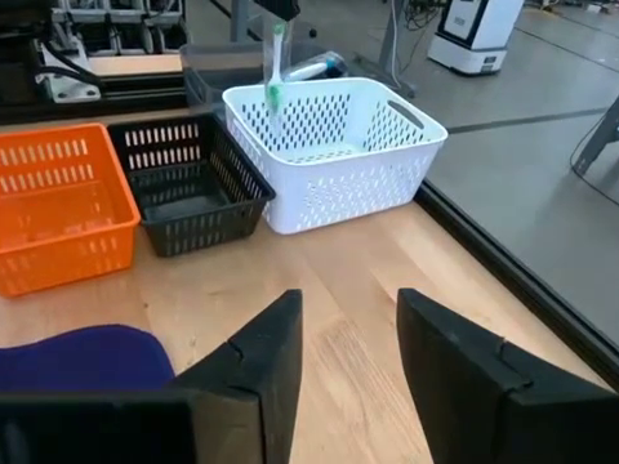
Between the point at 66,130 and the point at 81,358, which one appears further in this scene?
the point at 66,130

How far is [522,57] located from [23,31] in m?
4.597

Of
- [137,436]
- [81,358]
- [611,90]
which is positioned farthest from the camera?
[611,90]

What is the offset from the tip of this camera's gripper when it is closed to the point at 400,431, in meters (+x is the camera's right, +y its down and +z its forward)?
(0.049, 0.110, 0.159)

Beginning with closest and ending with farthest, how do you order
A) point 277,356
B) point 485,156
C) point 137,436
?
point 137,436, point 277,356, point 485,156

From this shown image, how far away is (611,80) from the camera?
12.725 ft

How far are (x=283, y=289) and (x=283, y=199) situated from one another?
0.075 metres

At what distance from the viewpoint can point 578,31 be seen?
485.1 cm

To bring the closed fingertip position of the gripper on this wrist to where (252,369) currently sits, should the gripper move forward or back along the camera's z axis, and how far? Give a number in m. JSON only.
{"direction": "back", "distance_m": 0.046}

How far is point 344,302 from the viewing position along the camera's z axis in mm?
342

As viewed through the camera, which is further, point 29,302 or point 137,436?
point 29,302

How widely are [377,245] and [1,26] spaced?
0.428 m

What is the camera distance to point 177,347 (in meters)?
0.289

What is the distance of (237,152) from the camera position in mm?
386

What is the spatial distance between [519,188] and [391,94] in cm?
202.9

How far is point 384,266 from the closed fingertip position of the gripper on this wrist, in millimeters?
278

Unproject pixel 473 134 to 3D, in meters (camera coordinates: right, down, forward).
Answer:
(1.038, -0.616, 2.633)

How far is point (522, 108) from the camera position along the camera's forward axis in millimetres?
3093

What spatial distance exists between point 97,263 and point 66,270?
0.021m

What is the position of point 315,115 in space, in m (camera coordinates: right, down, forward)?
(0.006, -0.135, 0.482)

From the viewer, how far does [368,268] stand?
375 mm

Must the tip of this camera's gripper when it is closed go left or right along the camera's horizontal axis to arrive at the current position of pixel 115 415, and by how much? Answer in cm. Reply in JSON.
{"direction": "left", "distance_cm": 2.6}

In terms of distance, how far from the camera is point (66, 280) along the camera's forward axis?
30.7 centimetres

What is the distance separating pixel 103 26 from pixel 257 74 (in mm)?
1612

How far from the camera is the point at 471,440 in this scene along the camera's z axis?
0.067 m

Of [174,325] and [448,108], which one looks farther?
[448,108]

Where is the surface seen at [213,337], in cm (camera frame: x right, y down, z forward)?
(-6.9, 7.6, 29.9)
